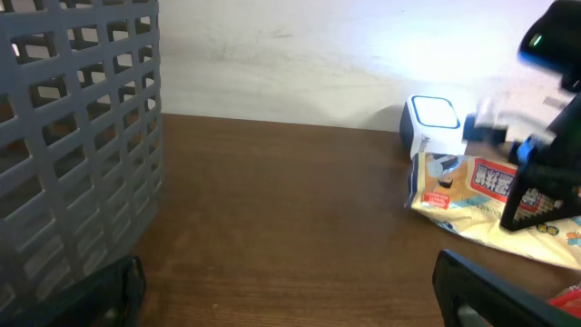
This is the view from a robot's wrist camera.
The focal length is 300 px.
Depth estimate for the surface at 262,113, please.
[A] 102.1 cm [B] 63.2 cm
B
depth from camera for the surface at 513,205
[A] 31.2 cm [B] 18.4 cm [C] 52.8 cm [D] 89.4 cm
A
depth of the surface at 128,297
[A] 8.6 cm [B] 18.0 cm
A
Say how far the surface at 128,297 is from the surface at 166,150.
[A] 44.8 cm [B] 21.1 cm [C] 95.2 cm [D] 9.9 cm
A
closer one? the surface at 82,141 / the surface at 260,215
[A] the surface at 260,215 [B] the surface at 82,141
B
Distance from camera to the surface at 166,150: does it exceed 20 cm?
[A] Yes [B] No
A
what depth is the surface at 108,113 at
[A] 12.6 cm [B] 37.8 cm [C] 21.8 cm [D] 65.5 cm
C
